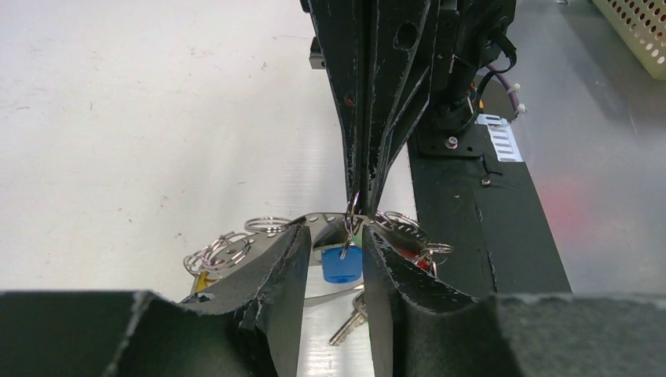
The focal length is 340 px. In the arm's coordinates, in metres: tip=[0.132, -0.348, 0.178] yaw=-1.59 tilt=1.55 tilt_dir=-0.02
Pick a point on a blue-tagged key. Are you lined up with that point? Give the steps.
Blue-tagged key: pixel (343, 270)
Spot straight below the gripper: (330, 261)
Offset right in the image ≈ 0.008 m
Offset up in the image ≈ -0.001 m
Image right, in the arm's axes = (cos(yaw), sin(yaw)) = (cos(-1.59), sin(-1.59)) = (-0.019, -1.000)
Image up, in the arm's axes = (-sin(yaw), cos(yaw)) = (1.000, -0.019)
Move = offset right · image right + offset up · image up = 0.008 · (-0.019, -1.000) + (-0.001) · (1.000, -0.019) = (-0.001, -0.008) m
Target = tip + move = (0.132, -0.348) + (-0.001, -0.008) = (0.131, -0.356) m
Distance to move = √((-0.001)² + (-0.008)²) = 0.008 m
Lined up (within 0.02 m)? 0.008 < 0.02, so yes
